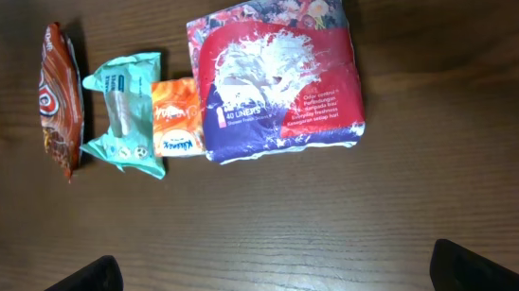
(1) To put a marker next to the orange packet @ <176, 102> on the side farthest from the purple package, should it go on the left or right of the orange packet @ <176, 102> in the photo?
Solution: left
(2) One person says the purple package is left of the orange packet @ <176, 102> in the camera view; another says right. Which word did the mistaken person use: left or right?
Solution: left
